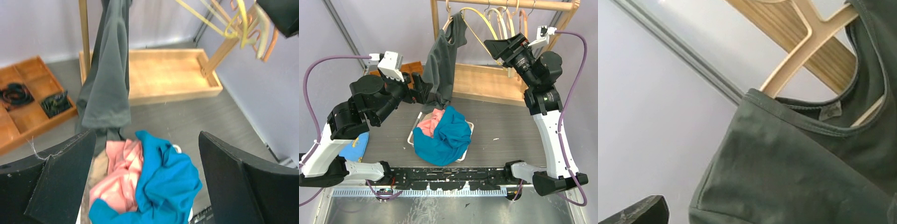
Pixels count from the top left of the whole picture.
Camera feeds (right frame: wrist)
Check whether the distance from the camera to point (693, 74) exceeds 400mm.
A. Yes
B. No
A

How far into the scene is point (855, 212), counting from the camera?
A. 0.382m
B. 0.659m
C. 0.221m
A

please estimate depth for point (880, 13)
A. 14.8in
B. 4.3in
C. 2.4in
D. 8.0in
A

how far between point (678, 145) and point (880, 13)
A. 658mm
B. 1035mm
A

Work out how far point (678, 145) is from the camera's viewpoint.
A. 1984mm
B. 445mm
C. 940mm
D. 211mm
C

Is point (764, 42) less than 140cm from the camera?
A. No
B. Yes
B

